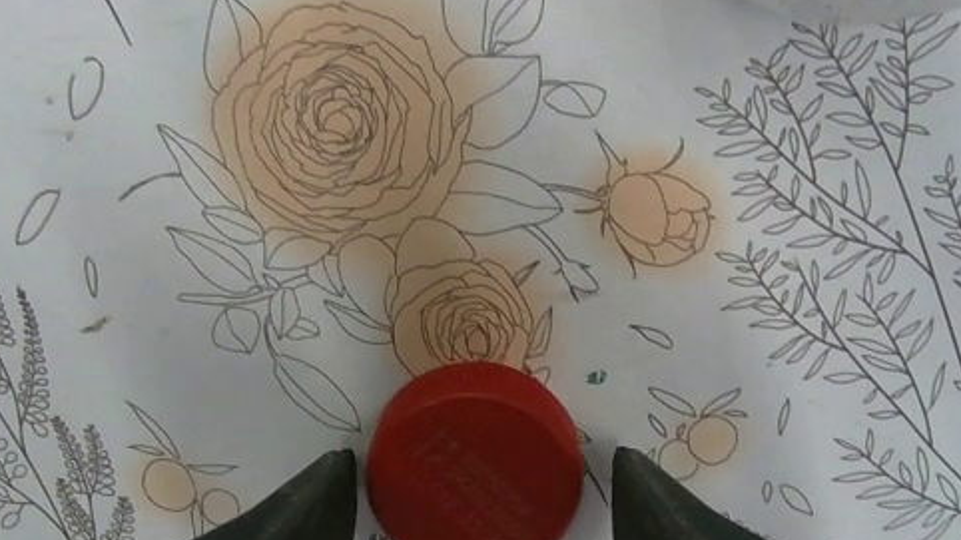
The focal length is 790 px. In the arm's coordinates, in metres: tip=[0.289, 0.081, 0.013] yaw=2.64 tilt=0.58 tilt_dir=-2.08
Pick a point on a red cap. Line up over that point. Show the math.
Red cap: at (477, 467)
Spot straight below the gripper: (481, 468)
Gap right in the picture ≈ 0.000 m
Gap up in the picture ≈ 0.006 m
Picture right, in the arm's axes = (cos(yaw), sin(yaw)) = (cos(2.64), sin(2.64)) = (-0.877, 0.481)
Picture up, in the arm's axes = (-sin(yaw), cos(yaw)) = (-0.481, -0.877)
Move = gap right × picture right + gap up × picture up = 0.000 × (-0.877, 0.481) + 0.006 × (-0.481, -0.877) = (-0.003, -0.005) m
Target = tip + move = (0.289, 0.081) + (-0.003, -0.005) = (0.286, 0.076) m
Distance to move = √((-0.003)² + (-0.005)²) = 0.006 m
Lined up before the move (within 0.02 m)? 0.006 < 0.02, so yes
